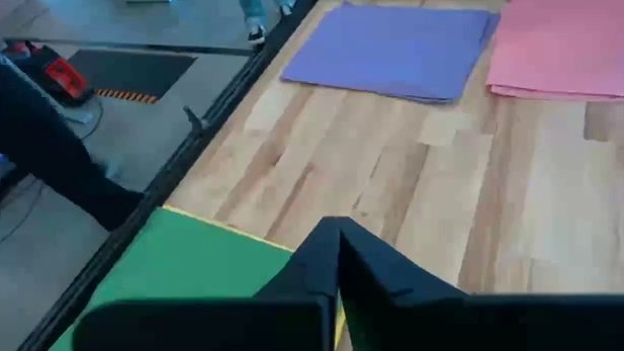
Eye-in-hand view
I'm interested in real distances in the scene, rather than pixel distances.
The direct distance between the spot at (528, 34) and the spot at (221, 115) works out to 50.3 cm.
The distance of the spot at (106, 277) from the spot at (581, 28) is about 75.0 cm.
Seen from the camera, the spot at (359, 159) lies at a depth of 44.4 cm.
Taking depth into account, the spot at (271, 75) and the spot at (2, 301) are 189.2 cm apart.
With the spot at (106, 277) set to zero depth, the spot at (271, 75) sits at 18.3 cm.
